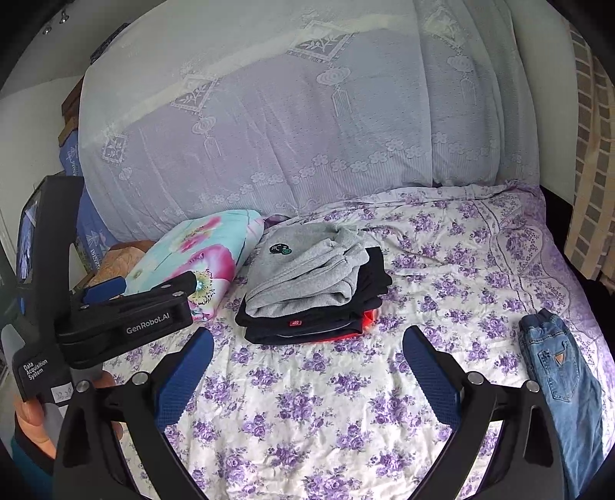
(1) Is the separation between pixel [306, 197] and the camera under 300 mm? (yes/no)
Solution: No
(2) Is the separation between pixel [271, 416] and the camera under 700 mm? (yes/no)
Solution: Yes
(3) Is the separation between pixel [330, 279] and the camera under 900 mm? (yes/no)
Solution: Yes
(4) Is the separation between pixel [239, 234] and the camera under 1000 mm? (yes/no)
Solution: Yes
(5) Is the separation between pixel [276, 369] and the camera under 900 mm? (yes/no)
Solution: Yes
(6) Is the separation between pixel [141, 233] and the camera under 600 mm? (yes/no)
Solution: No
